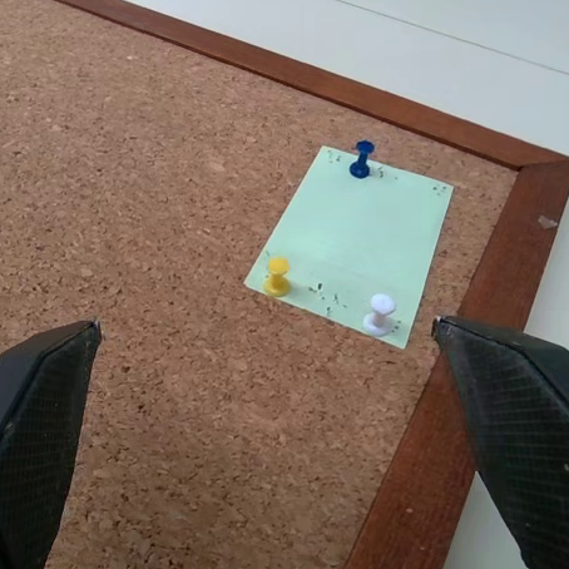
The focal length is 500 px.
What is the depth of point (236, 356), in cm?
13.8
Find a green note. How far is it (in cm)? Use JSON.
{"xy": [356, 245], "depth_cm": 16.3}
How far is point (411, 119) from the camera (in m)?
0.201
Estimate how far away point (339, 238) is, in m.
0.164
